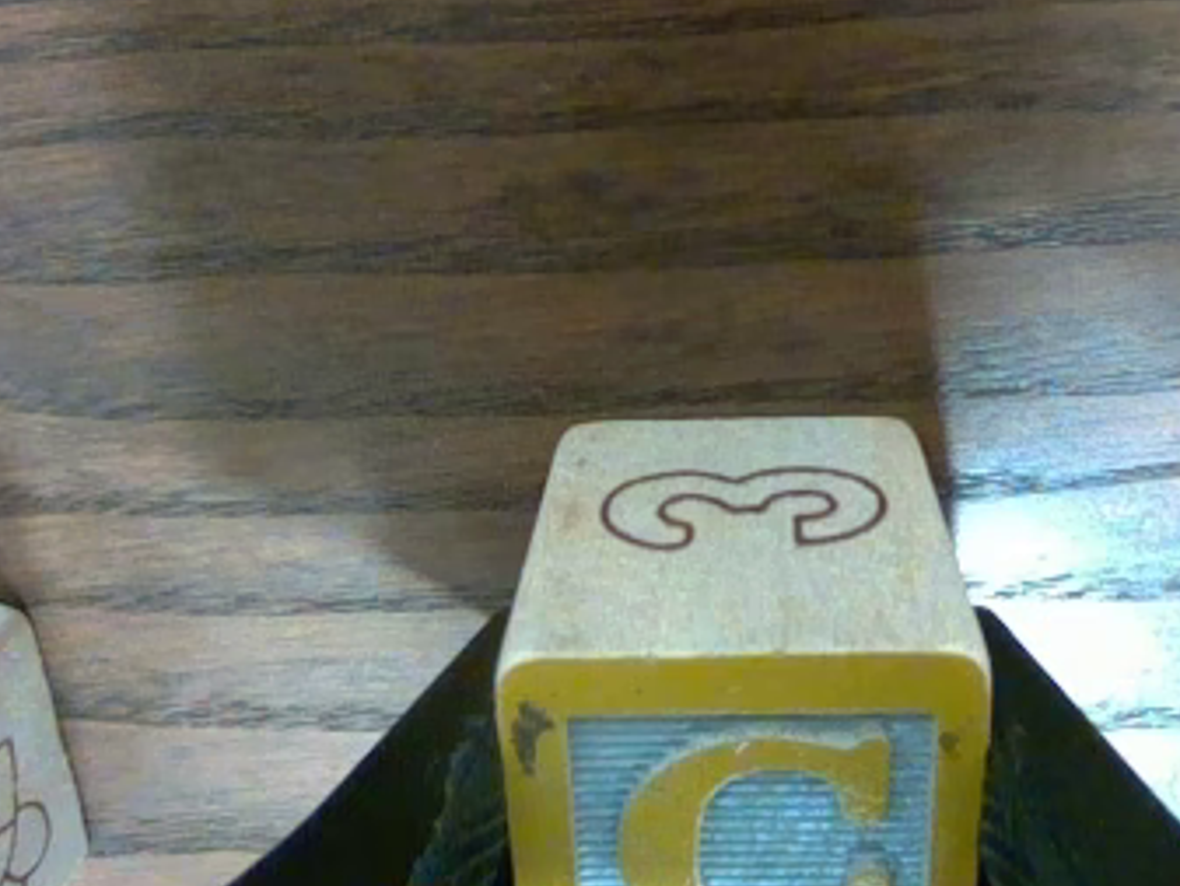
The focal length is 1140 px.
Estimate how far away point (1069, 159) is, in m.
0.086
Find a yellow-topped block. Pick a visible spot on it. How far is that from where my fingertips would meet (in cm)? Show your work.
Where the fingertips would meet: pixel (711, 677), depth ≈ 9.5 cm
Yellow-topped block: pixel (740, 670), depth ≈ 6.7 cm
Forward = object depth − fingertip depth = 6.7 − 9.5 = -2.8 cm
Right of the fingertips ≈ 0.2 cm
Down from the fingertips ≈ -1.0 cm
Distance = √(forward² + right² + down²) = √((-2.8)² + 0.2² + (-1.0)²) = 3.0 cm
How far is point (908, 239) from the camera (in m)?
0.088
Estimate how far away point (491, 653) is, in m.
0.083
